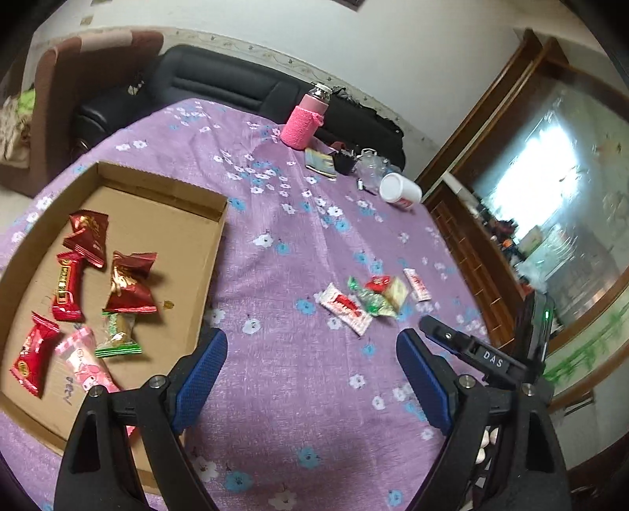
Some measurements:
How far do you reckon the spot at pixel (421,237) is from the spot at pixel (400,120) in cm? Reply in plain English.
Around 142.1 centimetres, point to point.
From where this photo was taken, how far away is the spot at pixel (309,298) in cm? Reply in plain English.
The depth is 29.5 centimetres.
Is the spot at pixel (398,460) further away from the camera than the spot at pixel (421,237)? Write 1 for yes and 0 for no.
0
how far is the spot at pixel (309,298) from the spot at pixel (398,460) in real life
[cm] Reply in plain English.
23.2 centimetres
